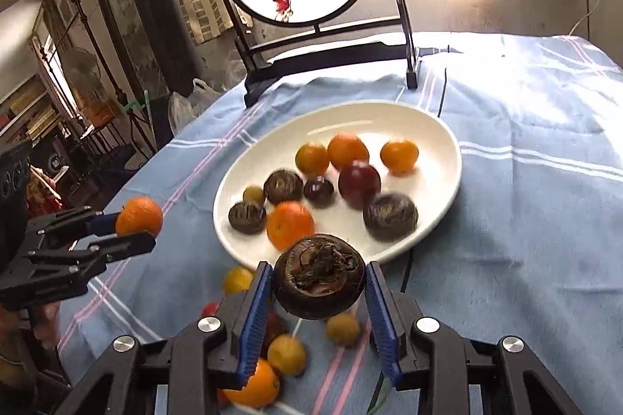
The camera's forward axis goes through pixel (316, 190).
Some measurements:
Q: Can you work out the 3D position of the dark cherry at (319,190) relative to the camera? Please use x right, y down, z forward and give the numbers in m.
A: -0.001, -0.005, 0.280
